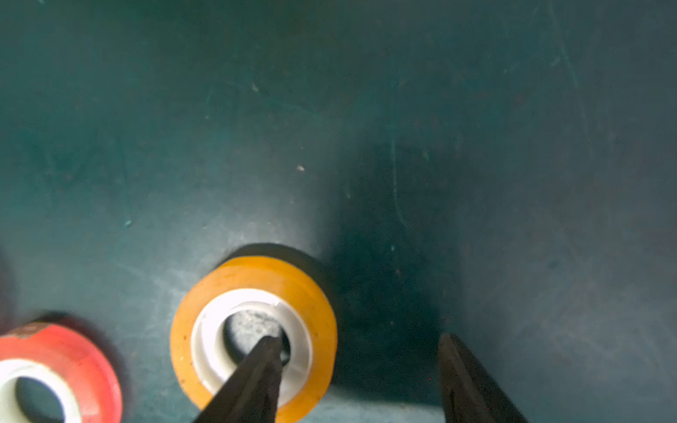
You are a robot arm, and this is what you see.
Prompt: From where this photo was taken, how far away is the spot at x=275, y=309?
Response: Approximately 97 millimeters.

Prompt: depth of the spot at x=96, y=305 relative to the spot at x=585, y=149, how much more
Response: Estimated 23 millimeters.

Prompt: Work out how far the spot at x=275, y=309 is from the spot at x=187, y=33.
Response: Just about 88 millimeters.

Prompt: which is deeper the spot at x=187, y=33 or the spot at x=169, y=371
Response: That would be the spot at x=169, y=371.

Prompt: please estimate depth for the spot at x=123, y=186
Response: About 103 millimeters from the camera.

